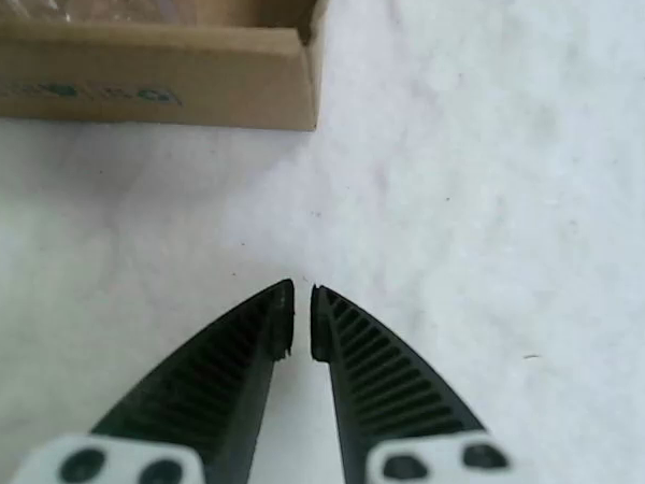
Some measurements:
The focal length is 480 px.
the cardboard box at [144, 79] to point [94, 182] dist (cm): 6.3
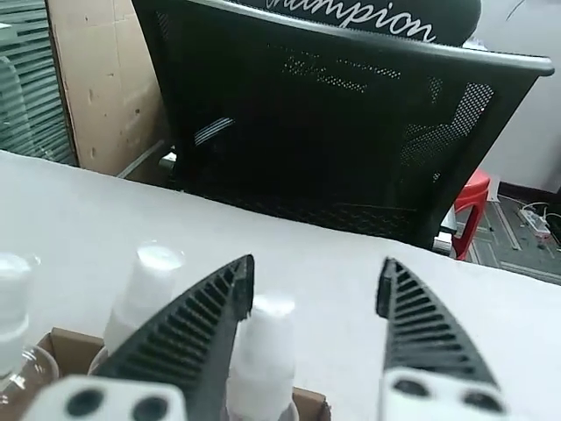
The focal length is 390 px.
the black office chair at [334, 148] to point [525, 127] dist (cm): 201.3
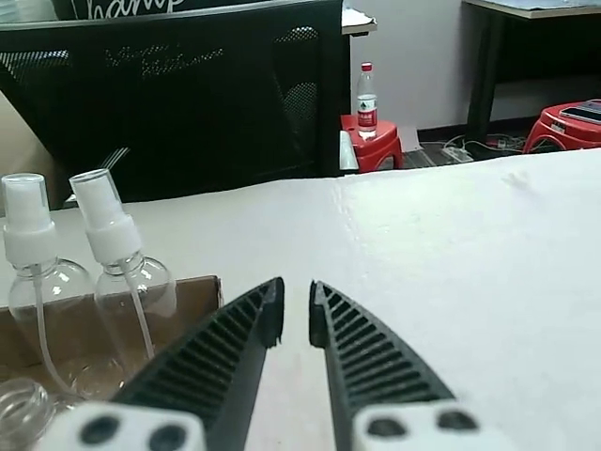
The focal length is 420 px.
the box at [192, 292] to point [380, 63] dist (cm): 224.5
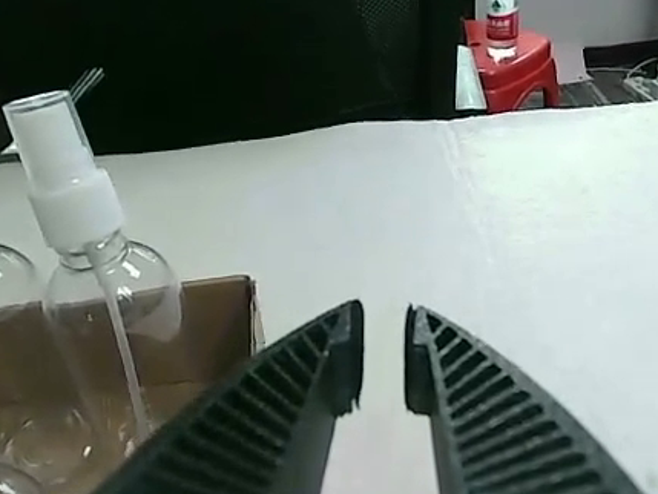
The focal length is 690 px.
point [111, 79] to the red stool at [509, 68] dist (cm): 96.3
